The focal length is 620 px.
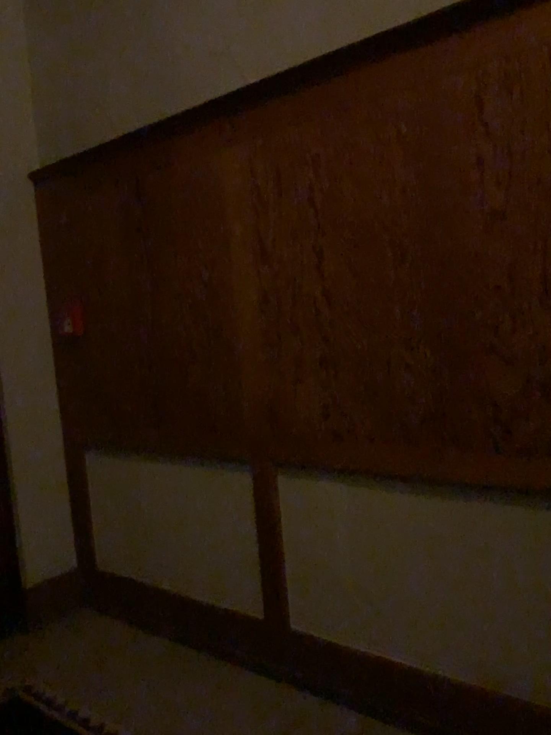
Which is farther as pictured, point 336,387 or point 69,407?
point 69,407

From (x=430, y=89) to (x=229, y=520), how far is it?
1785 mm

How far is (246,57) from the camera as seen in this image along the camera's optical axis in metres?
2.24

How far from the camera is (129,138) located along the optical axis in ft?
8.80

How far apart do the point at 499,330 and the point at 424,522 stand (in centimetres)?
68

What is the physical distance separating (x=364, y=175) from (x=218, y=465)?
51.6 inches

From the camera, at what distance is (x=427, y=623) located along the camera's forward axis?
2.05m

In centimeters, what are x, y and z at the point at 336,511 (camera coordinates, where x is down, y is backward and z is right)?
(55, -224, 22)

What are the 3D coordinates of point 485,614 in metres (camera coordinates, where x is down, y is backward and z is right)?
(0.79, -1.92, 0.66)

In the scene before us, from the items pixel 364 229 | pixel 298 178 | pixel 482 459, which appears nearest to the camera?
pixel 482 459

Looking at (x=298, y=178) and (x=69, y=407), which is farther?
(x=69, y=407)

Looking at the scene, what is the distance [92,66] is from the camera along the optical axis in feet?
9.20

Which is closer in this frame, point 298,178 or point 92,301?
point 298,178

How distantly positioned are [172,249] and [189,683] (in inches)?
68.5

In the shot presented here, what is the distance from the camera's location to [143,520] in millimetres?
2947

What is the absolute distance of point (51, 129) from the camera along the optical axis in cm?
305

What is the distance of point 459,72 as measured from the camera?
1749 mm

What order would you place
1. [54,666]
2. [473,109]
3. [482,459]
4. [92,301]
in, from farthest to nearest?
[92,301] > [54,666] > [482,459] > [473,109]

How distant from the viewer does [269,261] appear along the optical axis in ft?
7.41

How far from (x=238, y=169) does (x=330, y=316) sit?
2.20 ft

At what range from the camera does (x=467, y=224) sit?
5.85ft

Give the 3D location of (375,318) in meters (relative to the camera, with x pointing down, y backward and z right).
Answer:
(-0.13, -2.02, 0.33)

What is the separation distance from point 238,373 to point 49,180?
1489 mm
